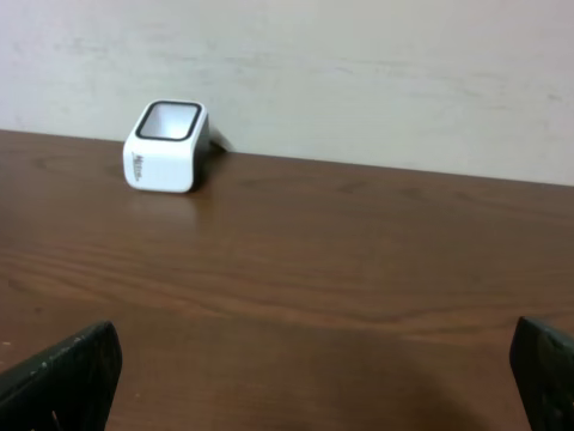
Find the real distance, not the image one, between pixel (530, 244) and pixel (455, 395).
(1) 248 millimetres (2) 65 millimetres (3) 127 millimetres
1

How far would I have to move to get from pixel (541, 383) to pixel (218, 214) in a straight line?
(1) 405 millimetres (2) 604 millimetres
1

Is pixel (218, 214) or pixel (455, 395) the nearer one?
(1) pixel (218, 214) (2) pixel (455, 395)
2

How far away from the viewer does pixel (374, 331) sit?
(1) 314 millimetres (2) 518 millimetres (3) 190 millimetres (4) 854 millimetres
1

Next: pixel (541, 383) or pixel (67, 135), which is closer to the camera?
(1) pixel (67, 135) (2) pixel (541, 383)
2

Estimate the real-world distance between pixel (374, 331) and pixel (56, 365).
(1) 2670 millimetres (2) 1247 millimetres (3) 582 millimetres (4) 272 millimetres
4

Next: pixel (56, 365) or pixel (530, 244), which is closer to the camera?
(1) pixel (530, 244) (2) pixel (56, 365)
2

